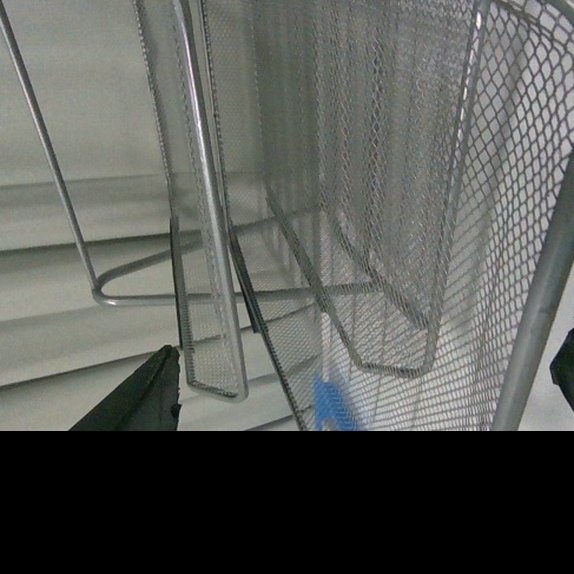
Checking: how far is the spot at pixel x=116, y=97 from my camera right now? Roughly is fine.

49 cm

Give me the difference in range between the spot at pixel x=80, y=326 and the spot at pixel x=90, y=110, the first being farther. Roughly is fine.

10 cm

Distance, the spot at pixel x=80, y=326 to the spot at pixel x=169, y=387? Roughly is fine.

55 cm

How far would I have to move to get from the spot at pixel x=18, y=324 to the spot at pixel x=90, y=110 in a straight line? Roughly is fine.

27 cm

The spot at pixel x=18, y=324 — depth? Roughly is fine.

55 cm

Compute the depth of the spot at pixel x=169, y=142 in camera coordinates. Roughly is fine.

53 cm

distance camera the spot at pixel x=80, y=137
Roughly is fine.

50 cm

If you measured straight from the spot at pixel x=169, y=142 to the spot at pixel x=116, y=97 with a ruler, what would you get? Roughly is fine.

7 cm

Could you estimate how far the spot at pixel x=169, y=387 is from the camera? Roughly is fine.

9 cm

